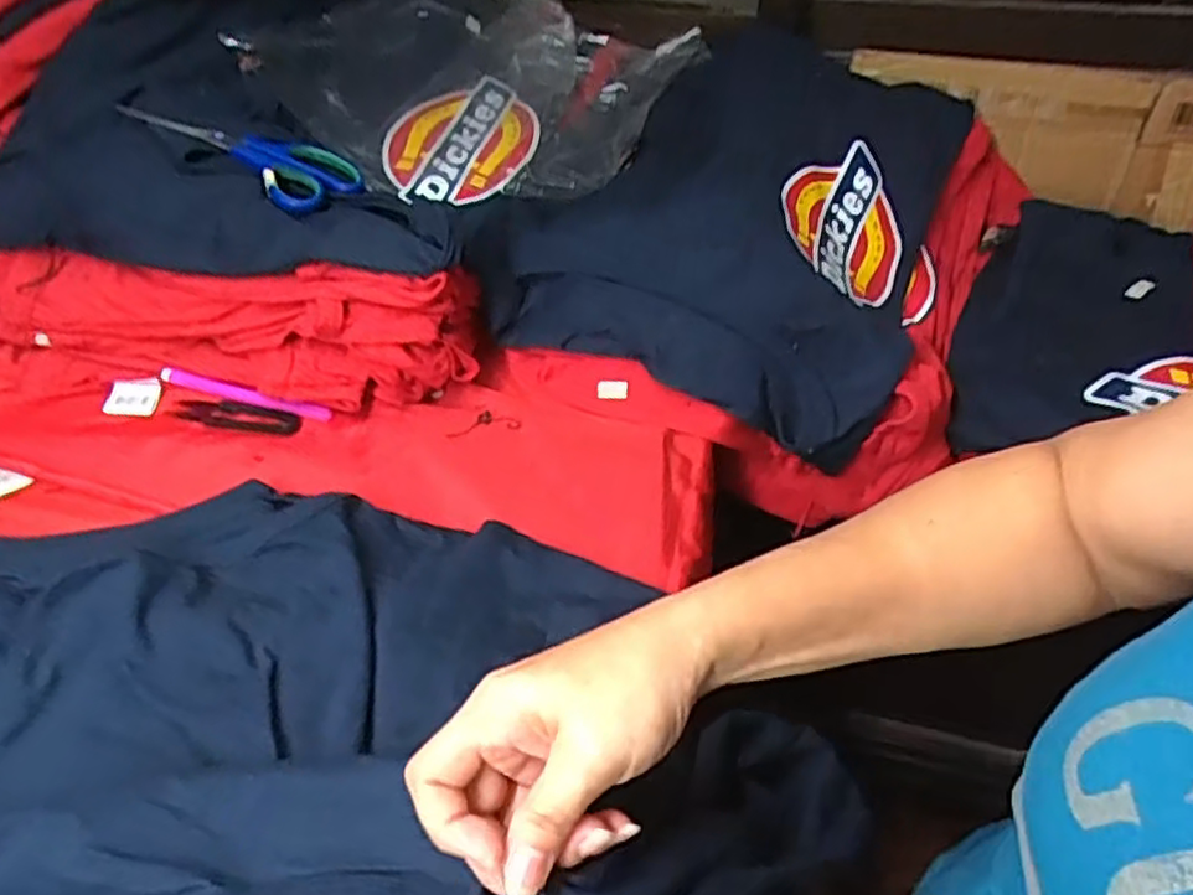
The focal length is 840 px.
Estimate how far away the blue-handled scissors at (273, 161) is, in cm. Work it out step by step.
Edge pixels: (121, 113), (351, 163)
True span across the line of sight ≈ 18.0 cm
Span in the image = sqrt((351 - 121)^2 + (163 - 113)^2) = 235 px
Depth = focal length * true span / span in the image = 840 * 18.0 / 235 = 64.3 cm
